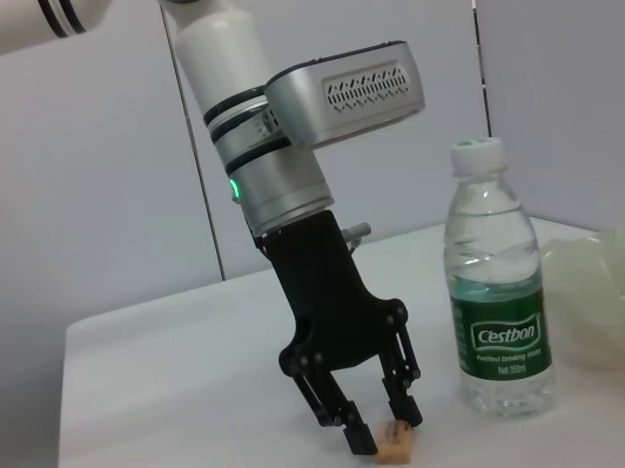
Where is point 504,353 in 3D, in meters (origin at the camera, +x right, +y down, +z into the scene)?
(0.121, 0.076, 0.452)

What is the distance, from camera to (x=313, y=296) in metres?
0.421

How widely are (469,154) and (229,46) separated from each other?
0.160 metres

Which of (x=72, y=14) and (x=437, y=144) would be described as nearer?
(x=72, y=14)

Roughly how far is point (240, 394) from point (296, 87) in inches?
11.41

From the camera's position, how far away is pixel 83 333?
794 mm

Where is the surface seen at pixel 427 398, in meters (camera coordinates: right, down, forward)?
(0.082, 0.118, 0.513)

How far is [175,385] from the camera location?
0.609 metres

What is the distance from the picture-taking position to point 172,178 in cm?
86.8

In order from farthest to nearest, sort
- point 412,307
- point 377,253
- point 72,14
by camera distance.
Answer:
point 377,253, point 412,307, point 72,14

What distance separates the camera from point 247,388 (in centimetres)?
58.0

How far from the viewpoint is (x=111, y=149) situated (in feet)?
2.750

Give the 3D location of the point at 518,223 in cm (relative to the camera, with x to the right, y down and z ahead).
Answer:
(12.8, -0.7, 44.6)

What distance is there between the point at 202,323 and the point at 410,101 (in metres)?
0.431

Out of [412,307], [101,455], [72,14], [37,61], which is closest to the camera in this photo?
[72,14]

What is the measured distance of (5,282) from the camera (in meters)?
0.829

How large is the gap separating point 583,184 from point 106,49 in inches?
22.48

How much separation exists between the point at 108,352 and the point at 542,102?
576mm

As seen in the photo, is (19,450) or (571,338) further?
(19,450)

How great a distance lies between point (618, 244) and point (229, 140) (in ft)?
1.230

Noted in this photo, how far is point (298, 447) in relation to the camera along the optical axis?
1.563 ft

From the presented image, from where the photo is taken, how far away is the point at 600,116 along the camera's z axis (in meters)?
0.777
